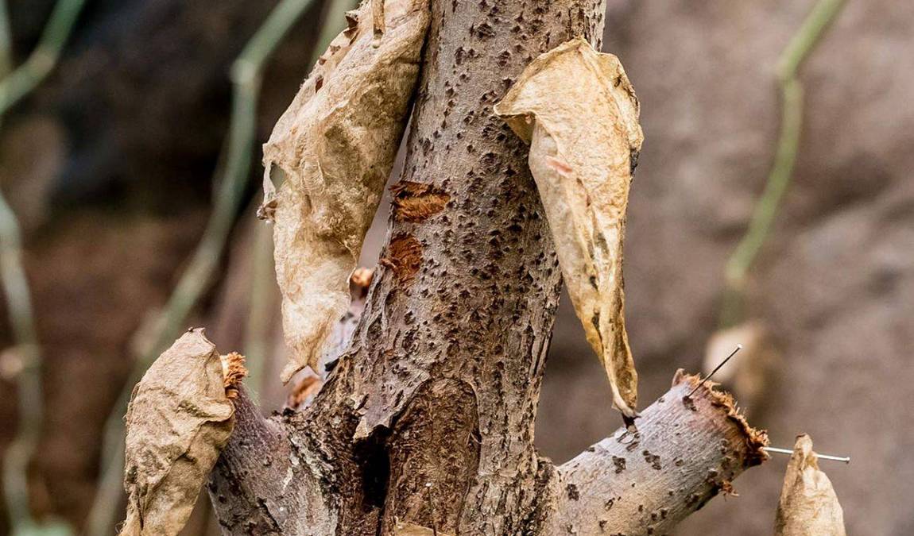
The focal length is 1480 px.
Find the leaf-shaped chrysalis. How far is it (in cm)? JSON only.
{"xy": [585, 187], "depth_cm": 26.9}
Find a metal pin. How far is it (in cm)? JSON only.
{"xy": [817, 455], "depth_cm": 31.2}
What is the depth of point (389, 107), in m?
0.297
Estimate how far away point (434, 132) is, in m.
0.300
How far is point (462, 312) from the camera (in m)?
0.299
